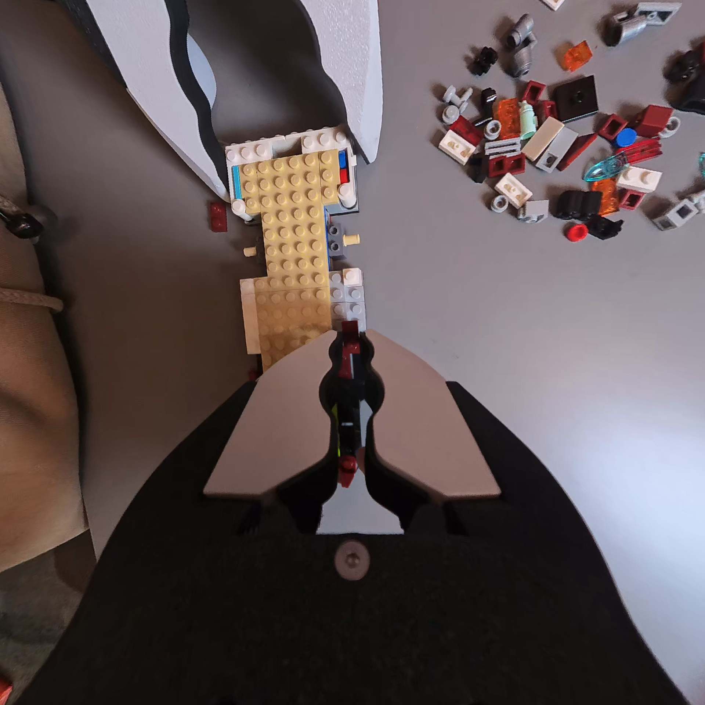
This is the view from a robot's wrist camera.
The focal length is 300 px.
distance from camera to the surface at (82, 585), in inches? 12.8 inches from the camera.
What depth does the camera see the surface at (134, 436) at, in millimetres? 203 millimetres or so.
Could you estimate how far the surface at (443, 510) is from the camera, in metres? Roughly 0.062 metres.
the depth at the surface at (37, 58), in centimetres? The surface at (37, 58) sits about 18.1 centimetres away.
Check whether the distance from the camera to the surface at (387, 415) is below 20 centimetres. Yes.
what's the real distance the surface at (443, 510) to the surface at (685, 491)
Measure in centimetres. Just about 18.1 centimetres.
